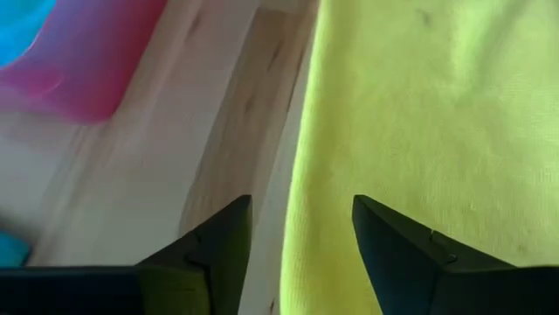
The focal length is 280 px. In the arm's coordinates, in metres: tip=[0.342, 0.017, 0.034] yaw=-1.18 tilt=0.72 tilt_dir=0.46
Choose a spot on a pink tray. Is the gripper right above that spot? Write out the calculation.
Pink tray: pixel (66, 80)
Where the gripper would land: (306, 226)
Gap right in the image: about -0.123 m
Gap up in the image: about 0.070 m
Image right, in the arm's axes = (cos(yaw), sin(yaw)) = (cos(-1.18), sin(-1.18)) = (0.381, -0.925)
Image up, in the arm's axes = (-sin(yaw), cos(yaw)) = (0.925, 0.381)
Move = gap right * image right + gap up * image up = -0.123 * (0.381, -0.925) + 0.070 * (0.925, 0.381) = (0.018, 0.140) m
Target = tip + move = (0.342, 0.017) + (0.018, 0.140) = (0.360, 0.157) m
Distance to move = sqrt(0.018^2 + 0.140^2) = 0.141 m
Lined up (within 0.02 m)? 0.141 >= 0.02, so no
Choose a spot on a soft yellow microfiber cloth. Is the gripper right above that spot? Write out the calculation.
Soft yellow microfiber cloth: pixel (430, 128)
Where the gripper would land: (306, 226)
Gap right in the image: about 0.075 m
Gap up in the image: about 0.056 m
Image right, in the arm's axes = (cos(yaw), sin(yaw)) = (cos(-1.18), sin(-1.18)) = (0.381, -0.925)
Image up, in the arm's axes = (-sin(yaw), cos(yaw)) = (0.925, 0.381)
Move = gap right * image right + gap up * image up = 0.075 * (0.381, -0.925) + 0.056 * (0.925, 0.381) = (0.080, -0.048) m
Target = tip + move = (0.342, 0.017) + (0.080, -0.048) = (0.422, -0.031) m
Distance to move = sqrt(0.080^2 + (-0.048)^2) = 0.093 m
Lined up (within 0.02 m)? 0.093 >= 0.02, so no
